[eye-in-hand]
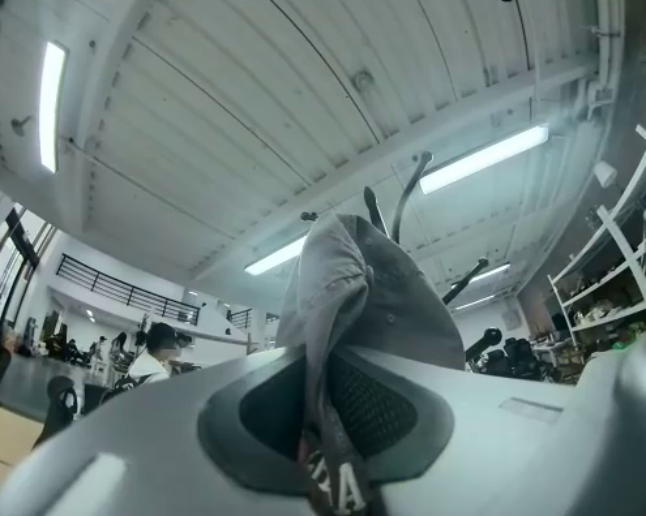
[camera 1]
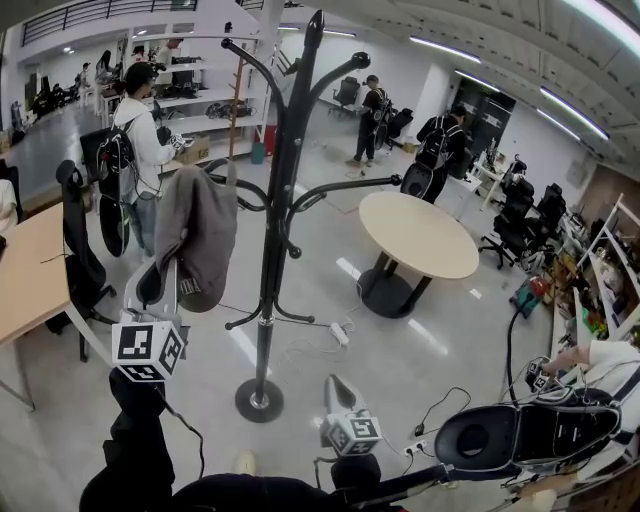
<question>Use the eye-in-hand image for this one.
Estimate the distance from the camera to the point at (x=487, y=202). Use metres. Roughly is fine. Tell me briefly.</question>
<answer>It's 2.0m away.</answer>
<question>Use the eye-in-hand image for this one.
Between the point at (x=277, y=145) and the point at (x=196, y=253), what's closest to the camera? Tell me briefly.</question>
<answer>It looks like the point at (x=277, y=145) is nearer.</answer>
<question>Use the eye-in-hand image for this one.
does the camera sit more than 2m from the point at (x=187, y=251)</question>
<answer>Yes</answer>
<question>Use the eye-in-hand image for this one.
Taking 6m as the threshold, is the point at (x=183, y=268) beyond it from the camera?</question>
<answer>No</answer>
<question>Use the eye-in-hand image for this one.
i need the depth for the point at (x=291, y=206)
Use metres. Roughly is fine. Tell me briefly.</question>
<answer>The camera is 1.8m from the point at (x=291, y=206).</answer>
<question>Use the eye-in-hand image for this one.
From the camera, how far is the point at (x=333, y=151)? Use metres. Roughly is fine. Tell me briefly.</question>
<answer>1.5m or so.</answer>
